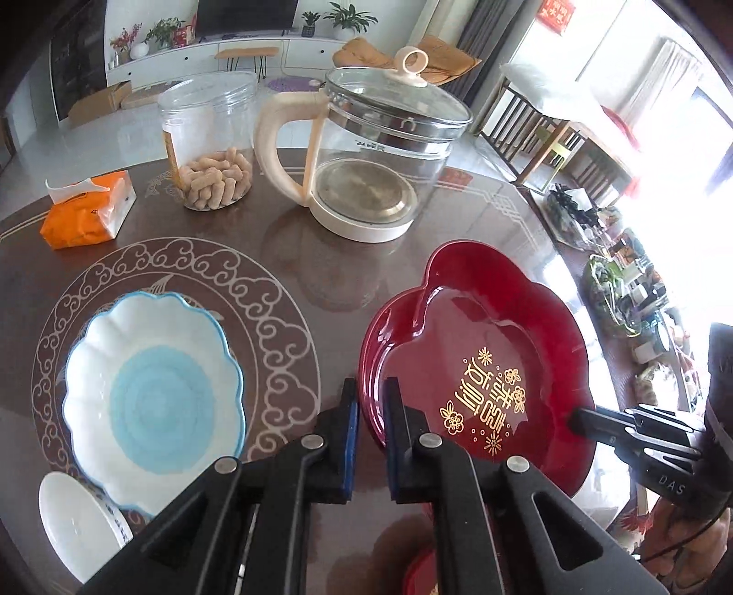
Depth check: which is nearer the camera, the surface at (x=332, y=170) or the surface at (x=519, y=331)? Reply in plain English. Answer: The surface at (x=519, y=331) is the nearer one.
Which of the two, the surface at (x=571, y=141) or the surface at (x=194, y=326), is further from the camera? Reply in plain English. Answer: The more distant is the surface at (x=571, y=141).
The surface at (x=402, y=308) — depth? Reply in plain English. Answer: About 15.1 centimeters.
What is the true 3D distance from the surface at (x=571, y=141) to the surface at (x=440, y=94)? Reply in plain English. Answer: About 275.5 centimeters.
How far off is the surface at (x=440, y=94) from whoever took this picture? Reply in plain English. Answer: The depth is 21.0 centimeters.
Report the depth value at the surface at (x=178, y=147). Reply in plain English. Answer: It's about 20.4 centimeters away.
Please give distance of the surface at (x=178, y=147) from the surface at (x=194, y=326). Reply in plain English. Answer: Best guess: 19.5 centimeters.
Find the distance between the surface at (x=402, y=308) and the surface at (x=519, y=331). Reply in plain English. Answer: That's roughly 11.3 centimeters.
